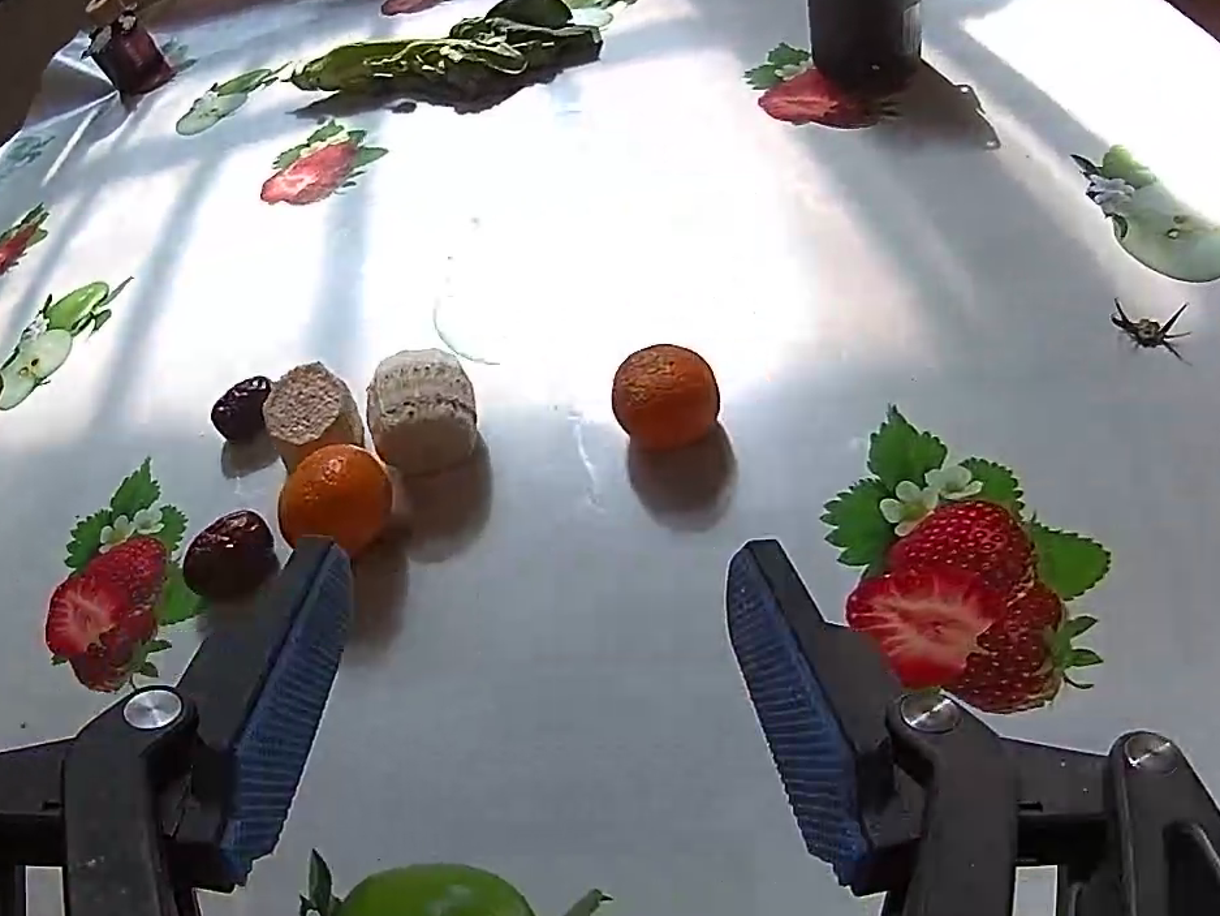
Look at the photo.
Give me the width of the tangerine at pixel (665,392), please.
Approximately 3.0 centimetres.
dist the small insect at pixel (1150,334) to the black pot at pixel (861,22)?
Approximately 19.6 centimetres.
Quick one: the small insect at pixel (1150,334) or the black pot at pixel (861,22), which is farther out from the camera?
The black pot.
